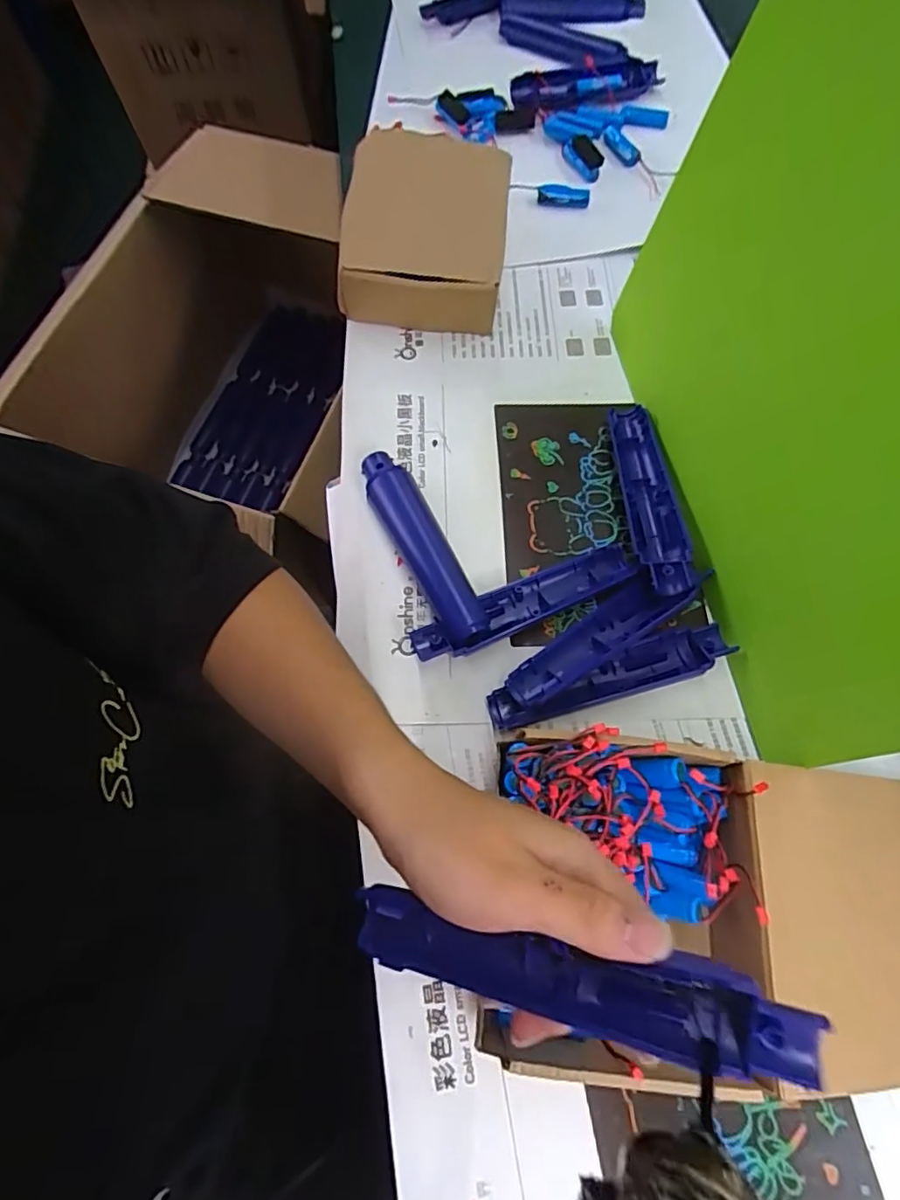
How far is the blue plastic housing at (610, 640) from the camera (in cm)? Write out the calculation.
Opposite edges: (518, 706), (706, 574)
Real size ≈ 15.9 cm
Size in pixels = √((706 - 518)² + (706 - 574)²) = 230 px
Focal length ≈ 590 px
Distance from the camera = focal length · real size / size in pixels = 590 · 15.9 / 230 = 40.8 cm
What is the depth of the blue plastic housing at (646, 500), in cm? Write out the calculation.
Opposite edges: (621, 408), (676, 593)
Real size ≈ 14.9 cm
Size in pixels = √((676 - 621)² + (593 - 408)²) = 193 px
Distance from the camera = focal length · real size / size in pixels = 590 · 14.9 / 193 = 45.5 cm
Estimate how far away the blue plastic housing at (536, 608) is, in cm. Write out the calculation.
Opposite edges: (412, 652), (633, 560)
Real size ≈ 17.2 cm
Size in pixels = √((633 - 412)² + (652 - 560)²) = 239 px
Distance from the camera = focal length · real size / size in pixels = 590 · 17.2 / 239 = 42.5 cm
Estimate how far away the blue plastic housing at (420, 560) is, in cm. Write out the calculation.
Opposite edges: (370, 454), (475, 640)
Real size ≈ 15.9 cm
Size in pixels = √((475 - 370)² + (640 - 454)²) = 214 px
Distance from the camera = focal length · real size / size in pixels = 590 · 15.9 / 214 = 43.8 cm
